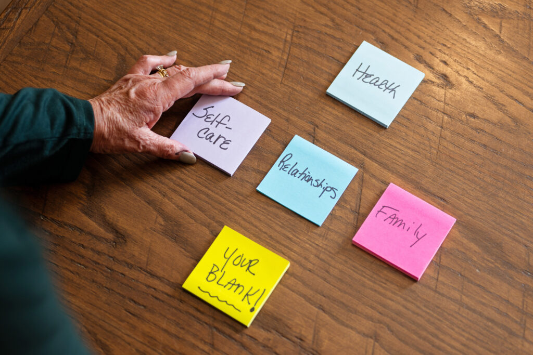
Quick check: width of the pink sticky note at <404, 231>?
76 mm
How wide does the hand have to open to take the pale lavender sticky note at <221, 131>?
78 mm
For a two-finger grasp, how wide is the light blue sticky note at <307, 180>?
78 mm
In this picture, how far from the camera is the light blue sticky note at <307, 180>?
787 mm
